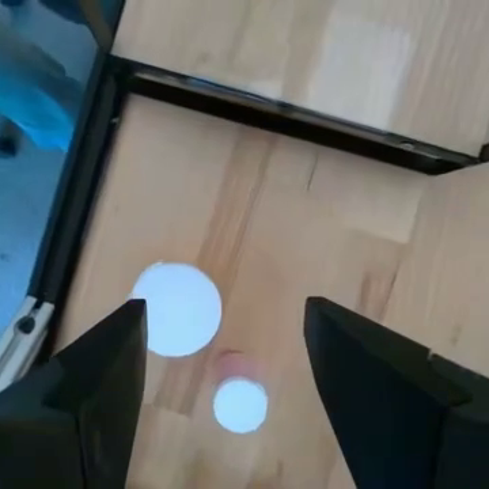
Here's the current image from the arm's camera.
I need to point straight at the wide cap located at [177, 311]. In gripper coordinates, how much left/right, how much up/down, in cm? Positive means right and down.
-1.6, +5.2

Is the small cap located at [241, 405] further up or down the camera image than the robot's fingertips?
down

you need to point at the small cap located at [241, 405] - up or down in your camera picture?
down

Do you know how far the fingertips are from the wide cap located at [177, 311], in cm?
10.7

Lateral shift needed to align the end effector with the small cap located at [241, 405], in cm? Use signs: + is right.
+1.5

